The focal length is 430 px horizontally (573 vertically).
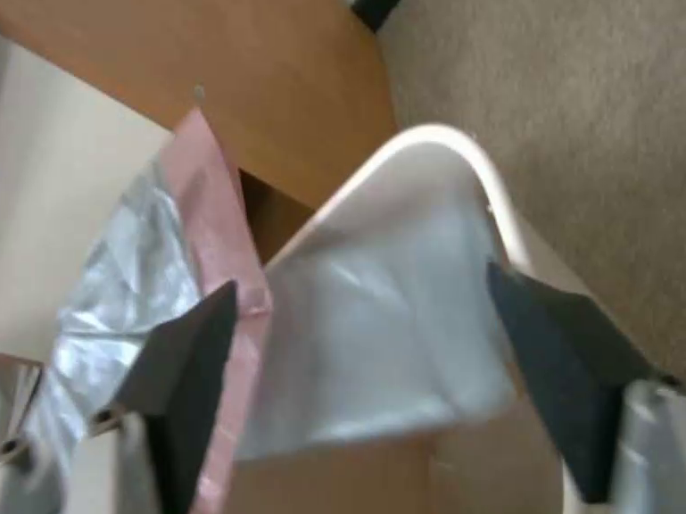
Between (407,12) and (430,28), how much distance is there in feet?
0.188

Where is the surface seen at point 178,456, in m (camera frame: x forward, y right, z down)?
(0.096, -0.037, 0.033)

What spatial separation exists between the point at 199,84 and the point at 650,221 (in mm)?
390

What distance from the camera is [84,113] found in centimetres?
30.3

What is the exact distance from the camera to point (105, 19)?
1.009ft

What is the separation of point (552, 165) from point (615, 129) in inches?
2.25

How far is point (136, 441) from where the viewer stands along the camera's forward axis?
8.6 cm

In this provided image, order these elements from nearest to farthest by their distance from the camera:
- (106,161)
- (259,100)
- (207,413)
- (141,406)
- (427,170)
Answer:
(141,406), (207,413), (427,170), (106,161), (259,100)

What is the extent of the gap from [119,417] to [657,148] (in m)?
0.437

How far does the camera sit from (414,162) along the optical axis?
0.625 ft

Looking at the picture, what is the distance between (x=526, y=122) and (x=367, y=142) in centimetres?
17.9

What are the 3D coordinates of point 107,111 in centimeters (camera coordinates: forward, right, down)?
(30.7, -17.0, -7.9)

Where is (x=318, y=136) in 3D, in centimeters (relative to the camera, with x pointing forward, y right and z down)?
(45.8, -2.5, -9.6)

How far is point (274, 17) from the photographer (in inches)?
18.99

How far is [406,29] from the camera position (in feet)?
2.080

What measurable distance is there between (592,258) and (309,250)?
0.298 meters

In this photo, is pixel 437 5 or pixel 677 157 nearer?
pixel 677 157

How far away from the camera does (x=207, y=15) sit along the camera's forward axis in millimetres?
395

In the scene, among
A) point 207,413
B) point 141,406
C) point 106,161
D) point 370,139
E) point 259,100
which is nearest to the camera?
point 141,406

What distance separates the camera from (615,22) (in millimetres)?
421

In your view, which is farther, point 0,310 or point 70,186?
point 0,310

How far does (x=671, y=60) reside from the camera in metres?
0.381

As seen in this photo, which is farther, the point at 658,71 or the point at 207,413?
the point at 658,71
